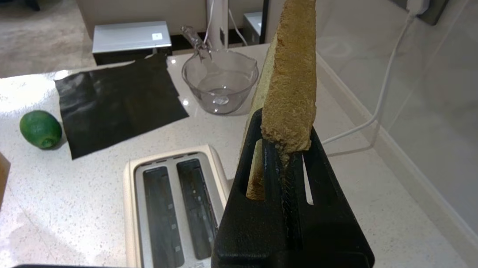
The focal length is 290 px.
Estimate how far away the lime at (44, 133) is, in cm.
54.0
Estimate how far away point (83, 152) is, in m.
0.569
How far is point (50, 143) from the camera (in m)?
0.551
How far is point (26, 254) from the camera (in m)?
0.433
